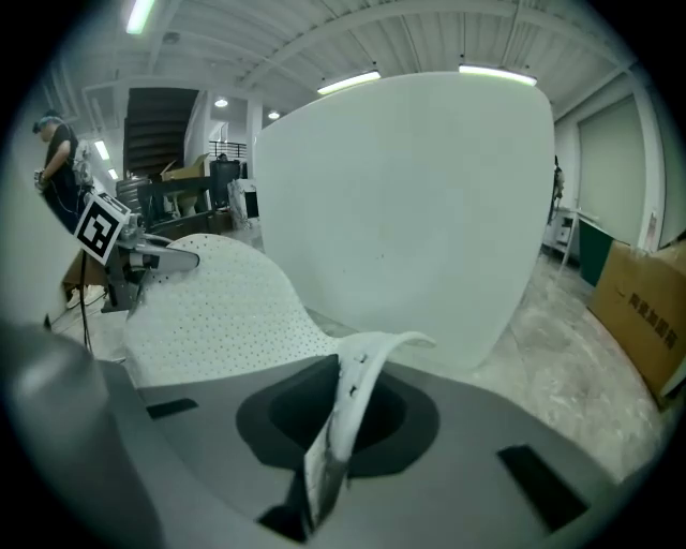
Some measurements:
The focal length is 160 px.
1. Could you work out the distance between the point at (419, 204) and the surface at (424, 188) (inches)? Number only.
1.1
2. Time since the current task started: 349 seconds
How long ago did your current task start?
The current task started 349 seconds ago.
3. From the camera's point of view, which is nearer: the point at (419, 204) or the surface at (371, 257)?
point at (419, 204)
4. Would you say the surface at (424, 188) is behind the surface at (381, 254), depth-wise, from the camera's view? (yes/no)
no
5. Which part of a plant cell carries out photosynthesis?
The chloroplast
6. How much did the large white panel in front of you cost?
I can't tell what it cost from the photo.
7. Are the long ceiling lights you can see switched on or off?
Switched on
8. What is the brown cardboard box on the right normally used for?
It is normally used for packing, storing or shipping goods.
